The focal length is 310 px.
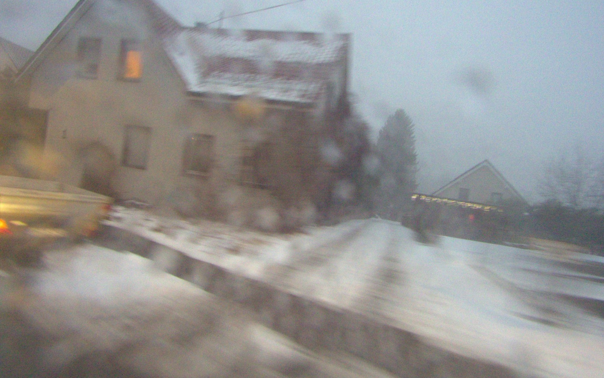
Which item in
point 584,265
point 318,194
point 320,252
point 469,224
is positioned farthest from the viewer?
point 469,224

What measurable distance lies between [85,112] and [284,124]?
827cm

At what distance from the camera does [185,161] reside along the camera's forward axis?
10.9 meters

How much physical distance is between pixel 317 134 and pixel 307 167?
3.36ft

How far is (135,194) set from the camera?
11.4m

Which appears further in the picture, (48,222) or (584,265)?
(48,222)

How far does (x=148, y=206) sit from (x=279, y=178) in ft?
15.0

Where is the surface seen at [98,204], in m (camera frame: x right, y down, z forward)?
(-3.77, 0.13, 5.71)

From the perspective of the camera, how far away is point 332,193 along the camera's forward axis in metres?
15.0

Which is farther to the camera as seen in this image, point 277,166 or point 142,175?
point 142,175

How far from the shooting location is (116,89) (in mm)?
11537

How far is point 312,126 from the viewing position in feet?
30.2

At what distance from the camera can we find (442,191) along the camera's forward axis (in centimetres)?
3748

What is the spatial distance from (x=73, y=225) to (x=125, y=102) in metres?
7.57

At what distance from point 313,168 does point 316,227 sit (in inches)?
95.3

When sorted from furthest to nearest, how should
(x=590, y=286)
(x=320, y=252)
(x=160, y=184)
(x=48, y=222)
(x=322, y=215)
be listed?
(x=322, y=215)
(x=160, y=184)
(x=590, y=286)
(x=320, y=252)
(x=48, y=222)

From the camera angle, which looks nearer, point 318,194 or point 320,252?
point 320,252

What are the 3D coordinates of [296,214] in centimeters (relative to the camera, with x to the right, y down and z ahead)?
(-21, 53, 973)

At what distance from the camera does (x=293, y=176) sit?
944cm

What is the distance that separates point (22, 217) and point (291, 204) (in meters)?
6.44

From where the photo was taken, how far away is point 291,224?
32.2 ft

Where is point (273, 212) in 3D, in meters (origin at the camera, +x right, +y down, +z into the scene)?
(-0.96, 0.46, 10.10)

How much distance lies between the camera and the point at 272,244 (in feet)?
23.2
